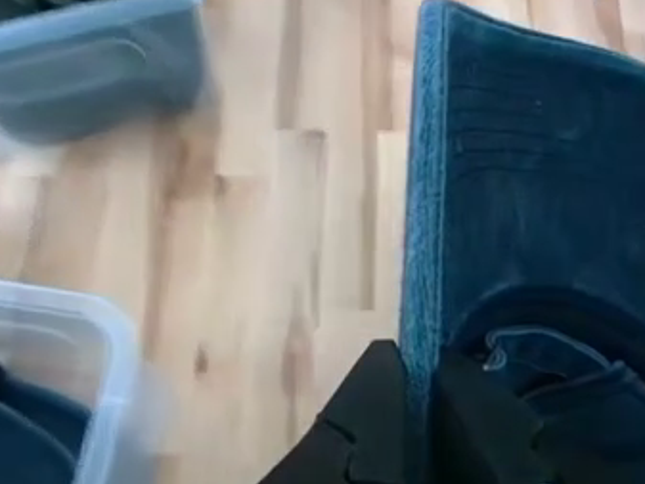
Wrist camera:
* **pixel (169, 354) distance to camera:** 47.9 cm
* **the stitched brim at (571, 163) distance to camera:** 16.8 cm
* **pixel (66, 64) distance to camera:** 47.8 cm
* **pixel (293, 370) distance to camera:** 46.9 cm
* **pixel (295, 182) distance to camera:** 54.0 cm
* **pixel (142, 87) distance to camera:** 52.6 cm
